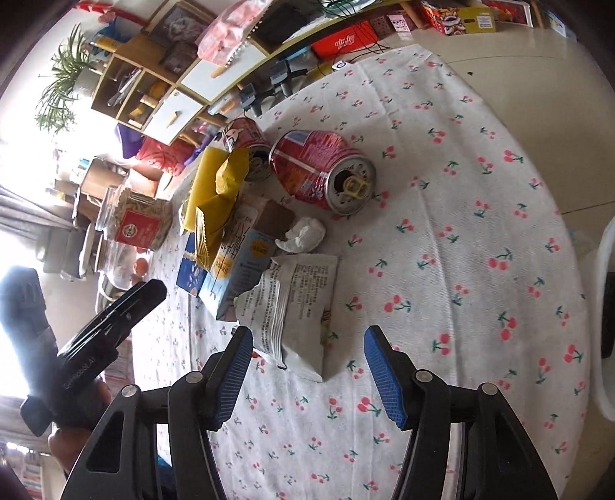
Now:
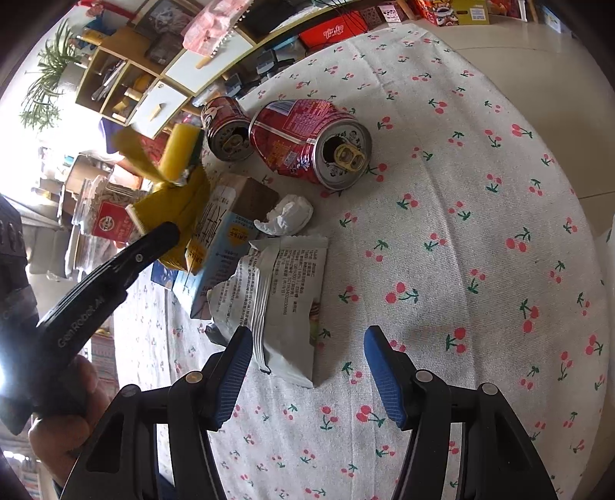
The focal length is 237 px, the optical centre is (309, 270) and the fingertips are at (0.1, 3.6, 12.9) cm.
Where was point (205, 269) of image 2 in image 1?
[231, 278]
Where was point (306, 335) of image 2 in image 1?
[318, 337]
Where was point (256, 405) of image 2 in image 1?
[272, 398]
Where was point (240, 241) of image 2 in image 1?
[261, 254]
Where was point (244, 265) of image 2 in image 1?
[266, 278]
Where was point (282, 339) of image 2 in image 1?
[297, 340]
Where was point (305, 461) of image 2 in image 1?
[312, 448]
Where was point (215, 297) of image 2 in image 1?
[240, 304]
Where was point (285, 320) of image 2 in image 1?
[300, 324]
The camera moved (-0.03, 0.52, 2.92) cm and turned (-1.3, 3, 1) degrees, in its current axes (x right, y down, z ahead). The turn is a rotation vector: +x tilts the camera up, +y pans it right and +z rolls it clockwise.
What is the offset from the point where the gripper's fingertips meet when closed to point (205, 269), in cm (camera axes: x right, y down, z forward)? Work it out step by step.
Match in image 1: (231, 278)
Lens distortion: too large to triangulate
Depth by eye ≈ 16.2 cm
Right of the camera ≈ -7.6 cm
Down from the camera ≈ -0.1 cm
From the fingertips = (right, down, depth) - fingertips = (-7.6, -0.1, 16.2) - (0.1, 3.6, 12.9) = (-7.7, -3.7, 3.3) cm
Would the fingertips close on that exact spot? no
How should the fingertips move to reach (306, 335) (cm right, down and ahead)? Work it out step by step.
Match in image 1: (318, 337)
Lens distortion: small
With the camera's turn undone = (318, 337) rotated by (1.3, -3, -1) degrees = (307, 331)
Disparity in y = 331 - 335 = -4 px, too small to triangulate
Depth by eye ≈ 13.6 cm
Right of the camera = (x - centre x) × depth / focal length = (306 - 309) × 13.6 / 237 = -0.2 cm
Down from the camera = (y - centre y) × depth / focal length = (335 - 270) × 13.6 / 237 = 3.7 cm
From the fingertips = (right, down, depth) - fingertips = (-0.2, 3.7, 13.6) - (0.1, 3.6, 12.9) = (-0.3, 0.1, 0.7) cm
Would the fingertips close on that exact spot? maybe
